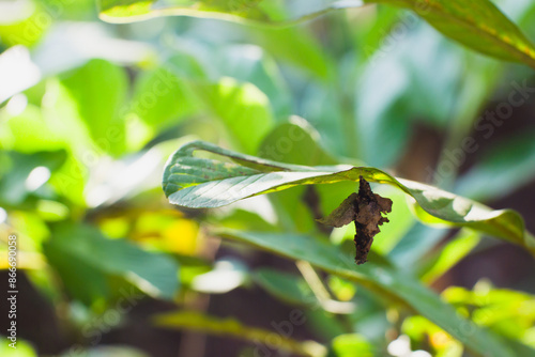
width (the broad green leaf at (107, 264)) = 3 centimeters
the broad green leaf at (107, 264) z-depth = 39 centimeters
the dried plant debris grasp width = 3 centimeters
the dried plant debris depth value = 26 centimeters
